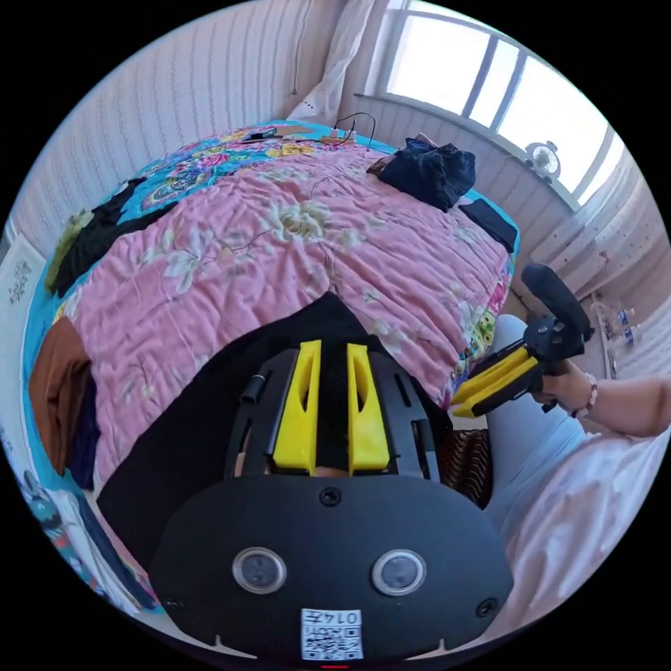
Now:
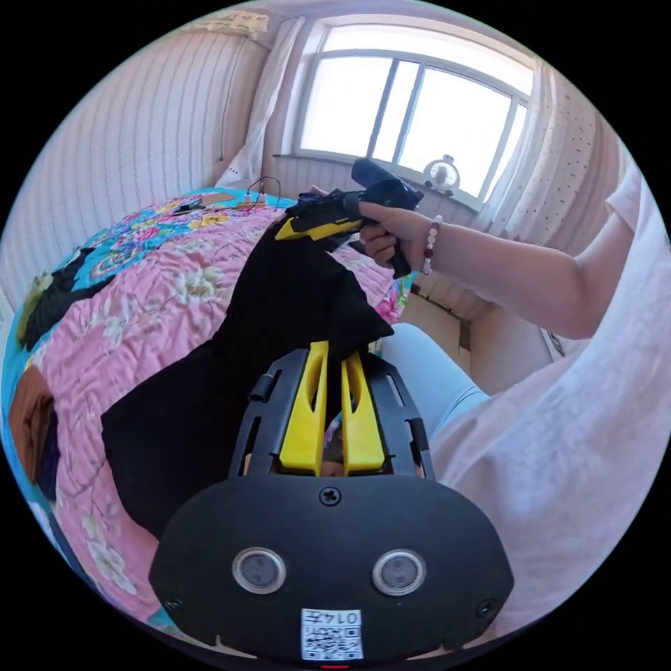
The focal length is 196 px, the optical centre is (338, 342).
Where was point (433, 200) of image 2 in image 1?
[531, 181]
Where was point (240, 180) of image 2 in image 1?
[316, 116]
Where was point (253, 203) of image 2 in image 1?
[340, 138]
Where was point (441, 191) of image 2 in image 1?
[540, 175]
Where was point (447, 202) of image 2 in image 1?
[544, 188]
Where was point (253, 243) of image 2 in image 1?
[357, 182]
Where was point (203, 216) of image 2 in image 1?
[283, 145]
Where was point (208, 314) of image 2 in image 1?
[322, 261]
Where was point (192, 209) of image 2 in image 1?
[267, 138]
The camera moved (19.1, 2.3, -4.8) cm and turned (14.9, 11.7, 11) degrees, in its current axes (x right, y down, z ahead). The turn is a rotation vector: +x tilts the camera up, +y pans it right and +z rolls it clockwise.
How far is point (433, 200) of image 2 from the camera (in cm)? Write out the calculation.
In image 1: (531, 181)
Lens distortion: too large to triangulate
Estimated depth ~ 122.8 cm
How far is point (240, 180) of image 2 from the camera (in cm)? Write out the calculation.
In image 1: (316, 116)
Lens distortion: too large to triangulate
Estimated depth ~ 146.5 cm
